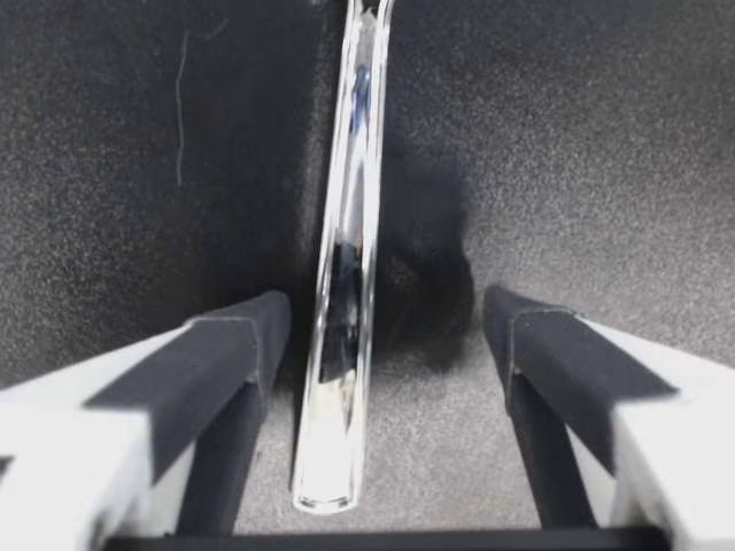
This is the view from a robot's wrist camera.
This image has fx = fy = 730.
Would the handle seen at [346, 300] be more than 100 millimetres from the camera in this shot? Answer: Yes.
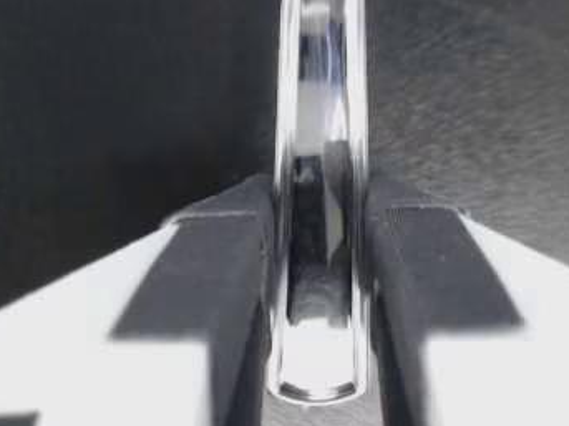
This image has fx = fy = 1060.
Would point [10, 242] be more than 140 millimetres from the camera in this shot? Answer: Yes.
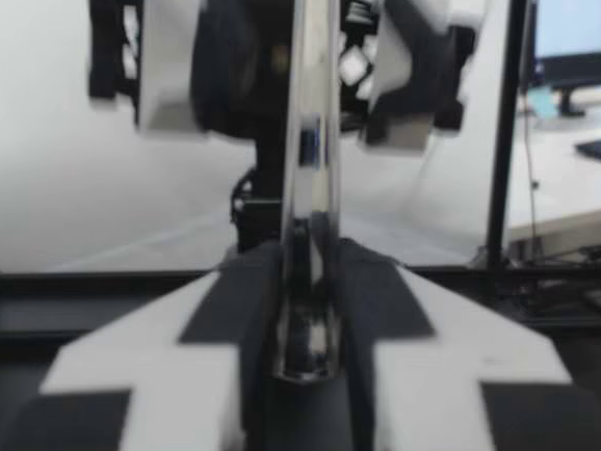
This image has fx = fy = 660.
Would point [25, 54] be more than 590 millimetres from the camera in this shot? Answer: Yes.
